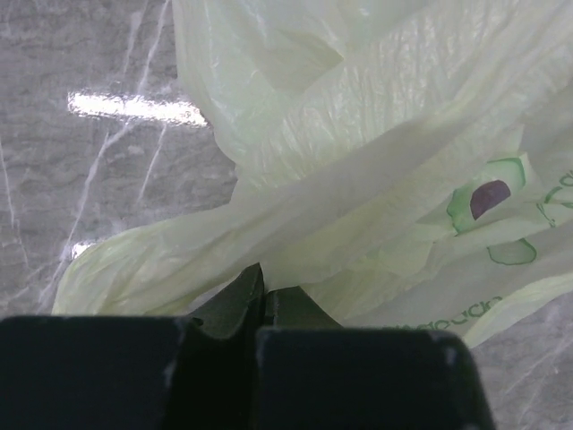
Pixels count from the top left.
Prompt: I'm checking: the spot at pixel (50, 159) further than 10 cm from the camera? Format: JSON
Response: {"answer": true}

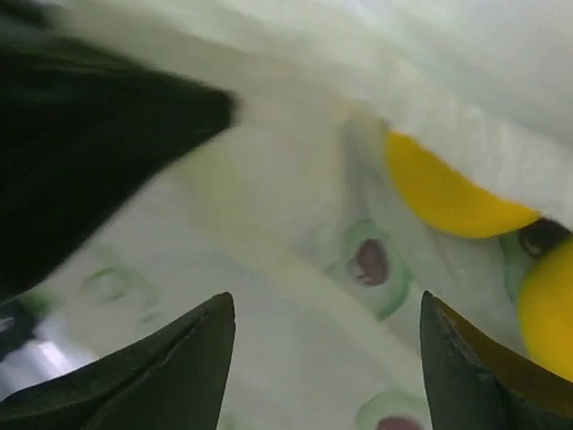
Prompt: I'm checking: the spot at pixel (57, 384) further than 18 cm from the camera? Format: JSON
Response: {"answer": false}

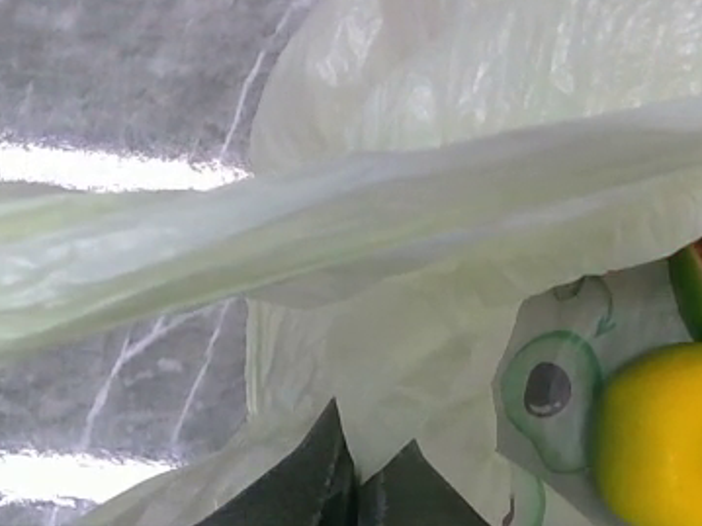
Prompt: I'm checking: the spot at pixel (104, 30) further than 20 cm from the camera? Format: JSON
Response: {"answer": true}

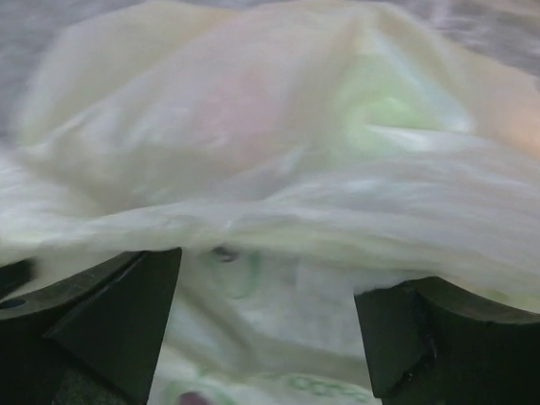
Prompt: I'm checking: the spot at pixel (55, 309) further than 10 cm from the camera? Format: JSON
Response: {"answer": false}

